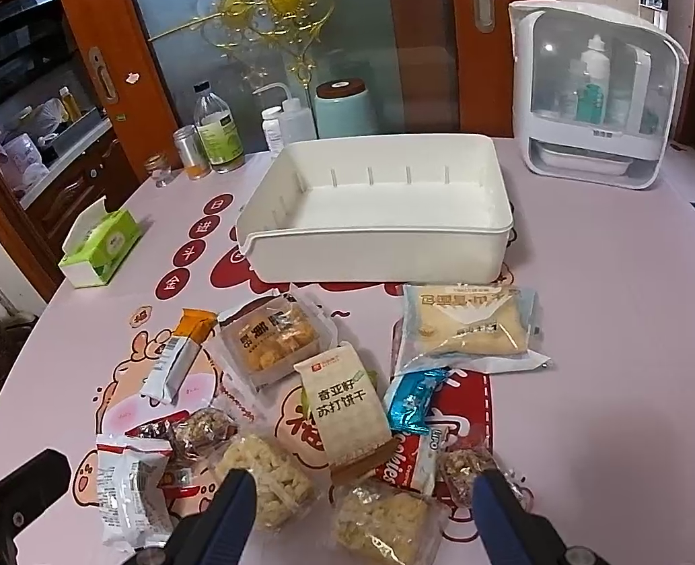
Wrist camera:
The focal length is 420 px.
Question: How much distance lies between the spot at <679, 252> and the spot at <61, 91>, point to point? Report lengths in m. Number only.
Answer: 2.159

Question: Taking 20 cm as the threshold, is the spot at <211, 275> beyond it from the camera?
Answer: yep

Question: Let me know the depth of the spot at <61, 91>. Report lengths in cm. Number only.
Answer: 138.7

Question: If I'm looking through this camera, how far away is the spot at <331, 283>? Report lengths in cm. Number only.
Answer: 49.8

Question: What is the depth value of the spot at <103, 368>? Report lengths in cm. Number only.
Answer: 46.9

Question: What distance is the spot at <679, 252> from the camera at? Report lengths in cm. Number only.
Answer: 45.8

